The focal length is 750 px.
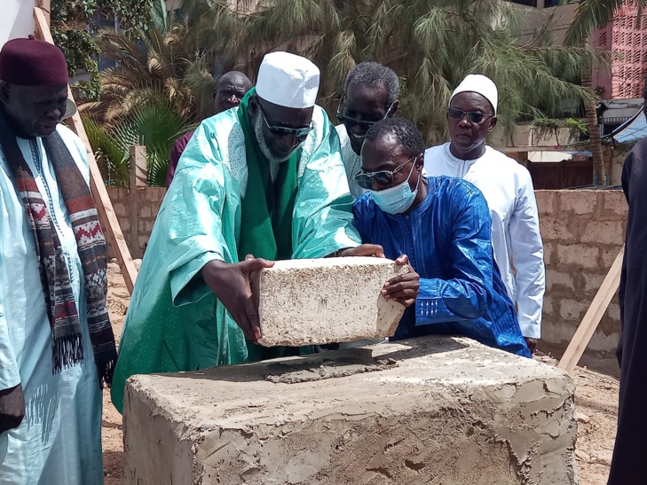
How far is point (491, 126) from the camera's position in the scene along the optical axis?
12.5ft

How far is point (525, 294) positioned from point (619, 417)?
1509 millimetres

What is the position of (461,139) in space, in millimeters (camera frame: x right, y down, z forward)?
(683, -511, 3740)

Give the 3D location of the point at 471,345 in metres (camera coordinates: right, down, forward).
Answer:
(0.54, 0.38, 2.77)

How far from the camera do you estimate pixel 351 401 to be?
2.14 meters

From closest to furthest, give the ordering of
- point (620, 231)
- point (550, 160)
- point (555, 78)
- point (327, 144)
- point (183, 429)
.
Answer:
point (183, 429) → point (327, 144) → point (620, 231) → point (555, 78) → point (550, 160)

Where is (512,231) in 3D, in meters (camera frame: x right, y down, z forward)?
(0.95, -0.05, 3.79)

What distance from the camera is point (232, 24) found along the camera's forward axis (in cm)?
1591

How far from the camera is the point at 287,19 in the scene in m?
14.9

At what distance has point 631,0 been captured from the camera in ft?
48.6

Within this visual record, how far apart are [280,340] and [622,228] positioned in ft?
15.7

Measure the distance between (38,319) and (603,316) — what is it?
5.14m

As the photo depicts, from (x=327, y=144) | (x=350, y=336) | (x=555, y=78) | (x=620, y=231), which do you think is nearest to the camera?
(x=350, y=336)

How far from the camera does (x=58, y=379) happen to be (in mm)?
2699

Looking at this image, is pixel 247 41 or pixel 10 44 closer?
pixel 10 44

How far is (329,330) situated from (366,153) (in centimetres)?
70

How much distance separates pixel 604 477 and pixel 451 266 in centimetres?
243

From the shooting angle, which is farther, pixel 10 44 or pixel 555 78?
pixel 555 78

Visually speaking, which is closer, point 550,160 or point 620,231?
point 620,231

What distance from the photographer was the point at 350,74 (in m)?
3.31

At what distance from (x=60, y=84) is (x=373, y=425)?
62.0 inches

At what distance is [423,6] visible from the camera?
14.1 metres

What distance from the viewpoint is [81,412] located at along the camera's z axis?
2801 mm
